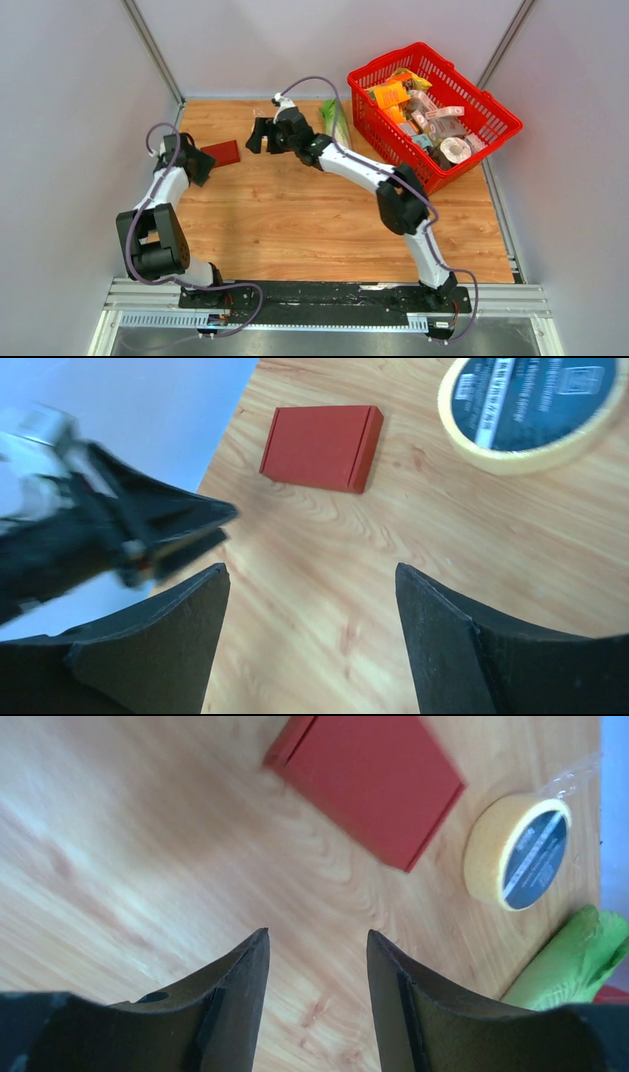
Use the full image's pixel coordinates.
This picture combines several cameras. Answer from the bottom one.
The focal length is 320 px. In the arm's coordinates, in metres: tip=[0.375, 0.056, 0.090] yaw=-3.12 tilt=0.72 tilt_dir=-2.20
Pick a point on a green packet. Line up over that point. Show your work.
Green packet: at (579, 961)
Spot straight below the gripper: (260, 886)
Gap right in the picture: about 0.406 m
Gap up in the picture: about -0.144 m
Picture right, in the arm's axes = (cos(yaw), sin(yaw)) = (cos(-3.12), sin(-3.12)) = (-1.000, -0.022)
Picture up, in the arm's axes = (-sin(yaw), cos(yaw)) = (0.022, -1.000)
Move = gap right * picture right + gap up * picture up = 0.406 * (-1.000, -0.022) + (-0.144) * (0.022, -1.000) = (-0.409, 0.135) m
Target = tip + move = (0.375, 0.056) + (-0.409, 0.135) = (-0.034, 0.191) m
Length of the move = sqrt((-0.409)^2 + 0.135^2) = 0.431 m
Lined up already (within 0.02 m)? 0.431 >= 0.02, so no
